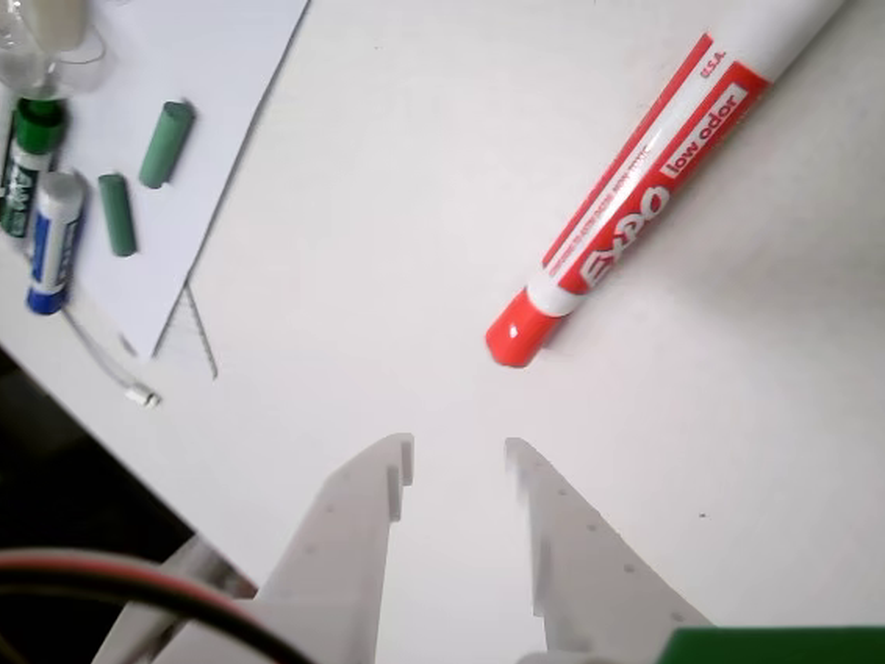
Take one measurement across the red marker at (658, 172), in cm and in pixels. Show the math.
True size ≈ 1.7 cm
Opposite edges: (625, 143), (677, 189)
Size in the image = √((677 - 625)² + (189 - 143)²) = 69 px
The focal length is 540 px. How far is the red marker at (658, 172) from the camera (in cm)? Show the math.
Depth = focal length · true size / size in the image = 540 · 1.7 / 69 = 13.3 cm
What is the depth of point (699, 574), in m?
0.209
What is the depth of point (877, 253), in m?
0.133
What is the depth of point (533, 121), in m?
0.155
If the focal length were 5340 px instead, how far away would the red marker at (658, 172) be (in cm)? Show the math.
Depth = focal length · true size / size in the image = 5340 · 1.7 / 69 = 131.6 cm
